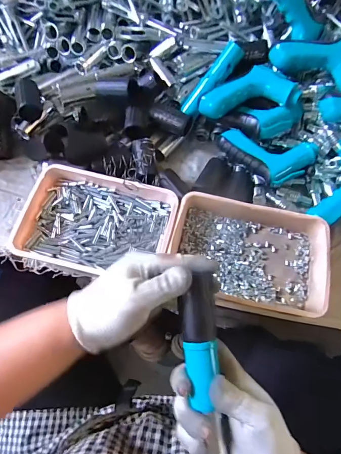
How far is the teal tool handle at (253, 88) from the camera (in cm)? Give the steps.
Edge pixels: (198, 104), (296, 85)
Actual span ≈ 14.5 cm
Apparent span = √((296 - 198)² + (104 - 85)²) = 100 px
Focal length ≈ 320 px
Depth = focal length × actual span / apparent span = 320 × 14.5 / 100 = 46.4 cm
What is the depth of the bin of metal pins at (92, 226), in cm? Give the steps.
Edge pixels: (22, 208), (168, 243)
Actual span ≈ 20.5 cm
Apparent span = √((168 - 22)² + (243 - 208)²) = 150 px
Depth = focal length × actual span / apparent span = 320 × 20.5 / 150 = 43.7 cm
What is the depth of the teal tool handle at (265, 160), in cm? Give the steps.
Edge pixels: (218, 144), (314, 161)
Actual span ≈ 14.4 cm
Apparent span = √((314 - 218)² + (161 - 144)²) = 97 px
Depth = focal length × actual span / apparent span = 320 × 14.4 / 97 = 47.5 cm
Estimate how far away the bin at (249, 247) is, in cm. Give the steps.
Edge pixels: (169, 244), (330, 278)
Actual span ≈ 22.1 cm
Apparent span = √((330 - 169)² + (278 - 244)²) = 165 px
Depth = focal length × actual span / apparent span = 320 × 22.1 / 165 = 42.9 cm
